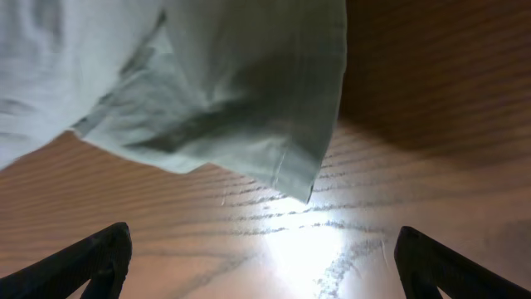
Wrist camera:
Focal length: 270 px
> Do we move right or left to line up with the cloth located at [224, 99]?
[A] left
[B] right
[A] left
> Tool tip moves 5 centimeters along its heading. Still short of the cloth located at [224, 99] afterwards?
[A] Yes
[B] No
[A] Yes
